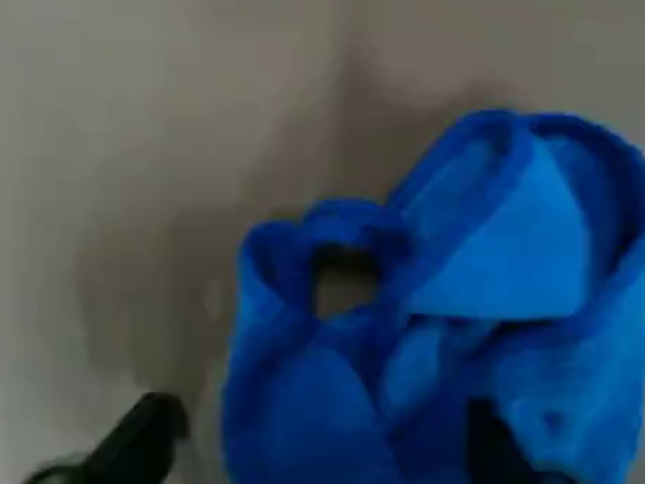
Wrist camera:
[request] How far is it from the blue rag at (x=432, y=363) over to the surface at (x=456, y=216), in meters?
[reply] 0.033 m
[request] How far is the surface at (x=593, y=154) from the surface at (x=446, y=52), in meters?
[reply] 0.042 m
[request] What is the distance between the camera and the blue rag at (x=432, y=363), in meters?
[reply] 0.120 m
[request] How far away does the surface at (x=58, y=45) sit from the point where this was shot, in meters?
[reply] 0.128 m
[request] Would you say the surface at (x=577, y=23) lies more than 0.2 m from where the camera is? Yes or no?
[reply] No
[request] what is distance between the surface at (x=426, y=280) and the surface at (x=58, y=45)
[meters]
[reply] 0.099 m
